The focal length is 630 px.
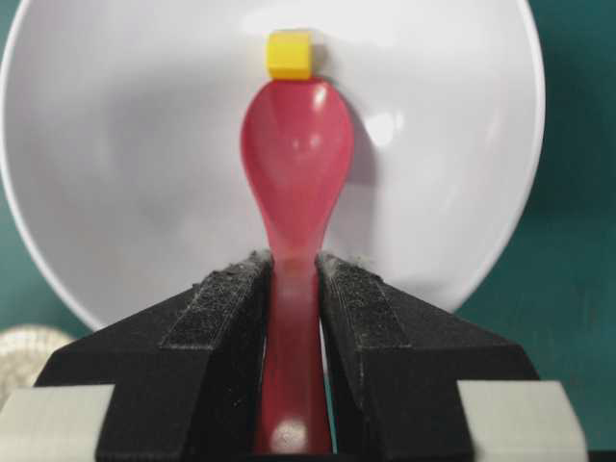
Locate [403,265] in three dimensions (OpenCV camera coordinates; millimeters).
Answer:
(31, 8, 193)

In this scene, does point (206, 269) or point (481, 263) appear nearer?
point (481, 263)

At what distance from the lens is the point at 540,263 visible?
230mm

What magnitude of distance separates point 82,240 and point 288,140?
0.232 feet

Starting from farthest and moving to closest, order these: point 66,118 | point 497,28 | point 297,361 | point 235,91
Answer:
point 235,91
point 66,118
point 497,28
point 297,361

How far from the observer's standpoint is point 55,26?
0.626 feet

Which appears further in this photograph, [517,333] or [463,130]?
[517,333]

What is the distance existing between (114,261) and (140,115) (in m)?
0.06

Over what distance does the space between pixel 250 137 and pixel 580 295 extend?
13.2 centimetres

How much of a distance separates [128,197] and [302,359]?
93 mm

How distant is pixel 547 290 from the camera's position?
22.9 centimetres

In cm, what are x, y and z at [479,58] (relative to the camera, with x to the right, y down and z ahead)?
(5.2, -5.4, 18.5)

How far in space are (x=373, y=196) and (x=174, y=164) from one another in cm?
7.2

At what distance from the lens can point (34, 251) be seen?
0.585ft

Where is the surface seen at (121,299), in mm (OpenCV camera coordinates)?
(-54, 18, 186)

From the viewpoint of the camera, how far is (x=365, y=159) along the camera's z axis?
22.2 centimetres

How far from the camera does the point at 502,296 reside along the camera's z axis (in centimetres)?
23.1

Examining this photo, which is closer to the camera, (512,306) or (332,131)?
(332,131)

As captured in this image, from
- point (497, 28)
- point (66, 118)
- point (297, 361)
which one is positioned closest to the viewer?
point (297, 361)

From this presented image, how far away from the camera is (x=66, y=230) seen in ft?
0.62

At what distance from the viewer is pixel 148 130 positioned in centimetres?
22.0

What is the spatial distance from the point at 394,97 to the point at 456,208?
0.178ft

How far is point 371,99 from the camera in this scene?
0.730ft
